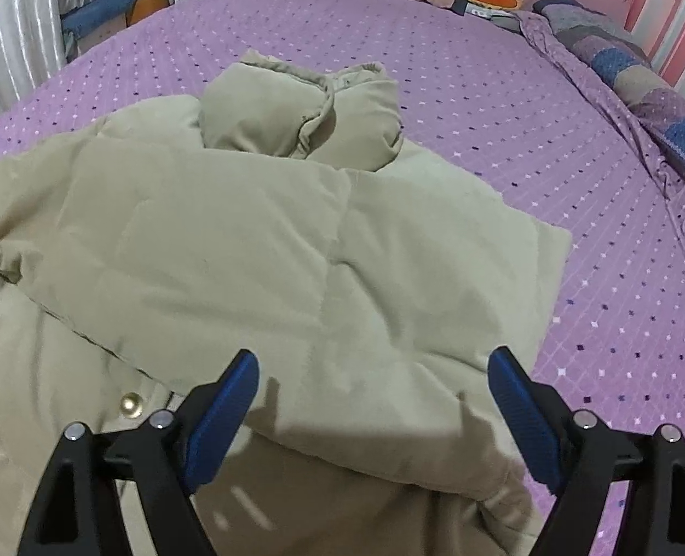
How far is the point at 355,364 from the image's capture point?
0.525ft

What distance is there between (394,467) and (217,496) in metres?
0.09

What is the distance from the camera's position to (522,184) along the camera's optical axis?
357mm

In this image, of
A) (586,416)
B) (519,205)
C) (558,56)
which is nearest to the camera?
(586,416)

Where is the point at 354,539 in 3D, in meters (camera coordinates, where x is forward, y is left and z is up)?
(0.126, -0.003, -0.125)

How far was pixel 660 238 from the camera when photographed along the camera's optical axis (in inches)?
13.96

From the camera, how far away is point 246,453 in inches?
6.06

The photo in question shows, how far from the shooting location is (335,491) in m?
0.14

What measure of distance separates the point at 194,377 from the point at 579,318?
313mm

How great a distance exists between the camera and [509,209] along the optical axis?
8.45 inches

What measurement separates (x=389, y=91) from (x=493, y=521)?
0.35m

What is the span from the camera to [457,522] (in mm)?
131

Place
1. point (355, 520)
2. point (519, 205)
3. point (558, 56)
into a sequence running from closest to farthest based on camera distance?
point (355, 520)
point (519, 205)
point (558, 56)

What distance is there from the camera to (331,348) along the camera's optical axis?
164mm

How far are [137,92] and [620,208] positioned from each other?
2.470ft

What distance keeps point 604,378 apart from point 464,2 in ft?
4.85

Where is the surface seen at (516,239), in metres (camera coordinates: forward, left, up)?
(0.204, -0.115, 0.025)

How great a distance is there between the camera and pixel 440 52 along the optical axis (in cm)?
58.4

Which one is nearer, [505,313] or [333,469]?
[333,469]

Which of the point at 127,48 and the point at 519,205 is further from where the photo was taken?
the point at 127,48

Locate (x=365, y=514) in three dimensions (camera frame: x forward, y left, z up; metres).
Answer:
(0.135, -0.008, -0.115)

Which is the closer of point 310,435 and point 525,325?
point 310,435

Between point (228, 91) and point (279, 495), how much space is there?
12.77 inches
